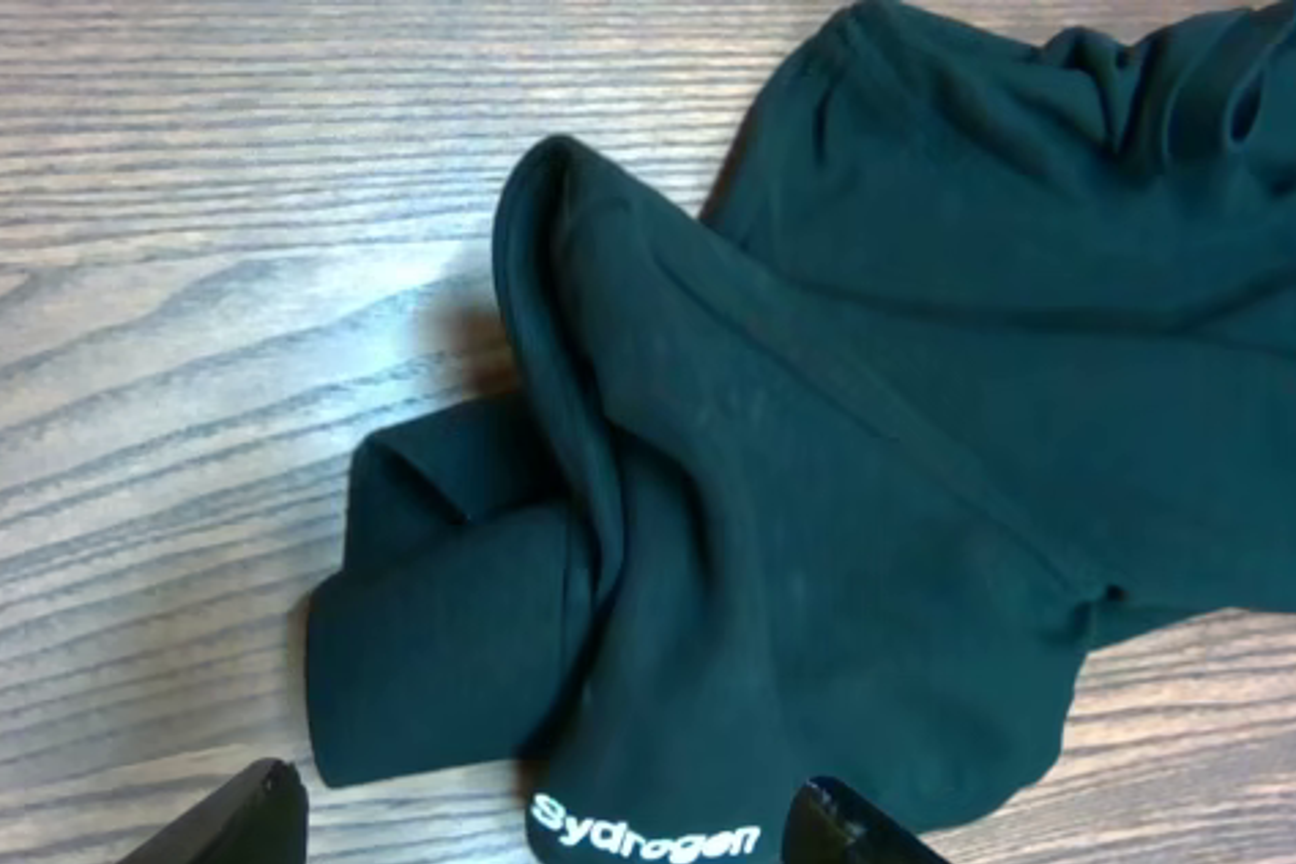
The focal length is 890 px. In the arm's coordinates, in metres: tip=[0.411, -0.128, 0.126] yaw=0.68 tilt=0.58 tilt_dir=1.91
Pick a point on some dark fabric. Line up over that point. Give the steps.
Dark fabric: at (972, 411)
Where the gripper would land: (448, 691)
Error right in the image ≈ 0.149 m
Error up in the image ≈ 0.073 m
Image right, in the arm's axes = (cos(yaw), sin(yaw)) = (cos(0.68), sin(0.68)) = (0.778, 0.629)
Image up, in the arm's axes = (-sin(yaw), cos(yaw)) = (-0.629, 0.778)
Move = error right × image right + error up × image up = 0.149 × (0.778, 0.629) + 0.073 × (-0.629, 0.778) = (0.070, 0.151) m
Goal = tip + move = (0.411, -0.128) + (0.070, 0.151) = (0.481, 0.023) m
Length of the move = √(0.070² + 0.151²) = 0.166 m
Lined up already (within 0.02 m)? 0.166 ≥ 0.02, so no
